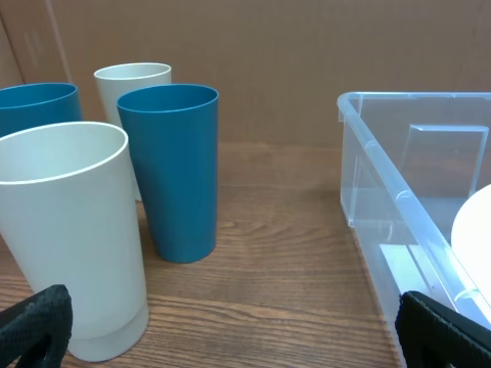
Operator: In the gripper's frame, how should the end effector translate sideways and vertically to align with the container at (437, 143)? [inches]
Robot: 9.5 to the right, 2.3 down
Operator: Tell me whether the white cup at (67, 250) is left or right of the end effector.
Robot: left
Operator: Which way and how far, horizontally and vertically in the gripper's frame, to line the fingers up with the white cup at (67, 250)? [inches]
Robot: 3.9 to the left, 1.8 down
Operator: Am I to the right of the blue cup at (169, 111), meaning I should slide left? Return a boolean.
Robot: true
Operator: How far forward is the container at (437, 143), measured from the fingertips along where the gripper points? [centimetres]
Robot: 31.3
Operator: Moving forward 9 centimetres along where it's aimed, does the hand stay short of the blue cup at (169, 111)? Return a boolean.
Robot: true
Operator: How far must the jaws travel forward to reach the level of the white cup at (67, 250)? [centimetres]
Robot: 8.5
